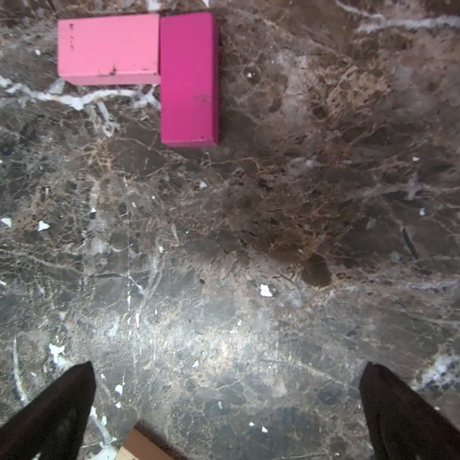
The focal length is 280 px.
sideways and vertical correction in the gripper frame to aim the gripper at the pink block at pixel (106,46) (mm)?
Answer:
It's 66 mm left and 100 mm up.
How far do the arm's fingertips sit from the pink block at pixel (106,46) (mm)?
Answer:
I estimate 163 mm.
